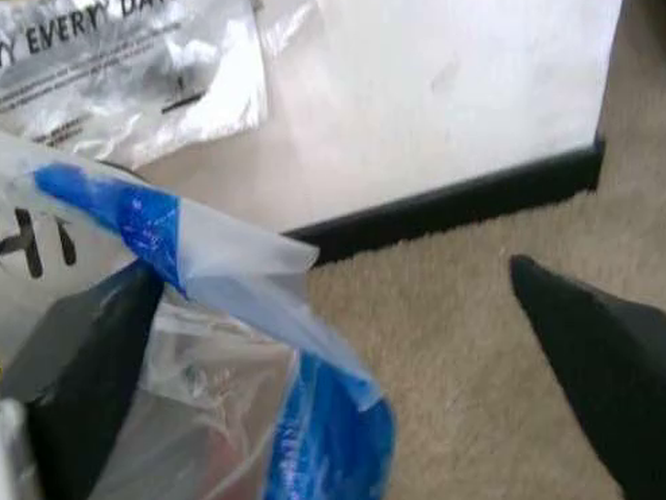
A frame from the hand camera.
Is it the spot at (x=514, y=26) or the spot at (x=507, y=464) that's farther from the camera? The spot at (x=514, y=26).
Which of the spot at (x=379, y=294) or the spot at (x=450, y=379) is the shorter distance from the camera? The spot at (x=450, y=379).
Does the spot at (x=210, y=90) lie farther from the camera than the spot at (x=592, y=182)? No.
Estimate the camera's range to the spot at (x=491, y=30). About 0.458m.
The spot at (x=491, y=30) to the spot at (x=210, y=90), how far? About 0.283m.
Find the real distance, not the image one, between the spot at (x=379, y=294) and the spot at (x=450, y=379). About 0.117m.
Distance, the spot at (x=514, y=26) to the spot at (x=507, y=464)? About 0.317m.
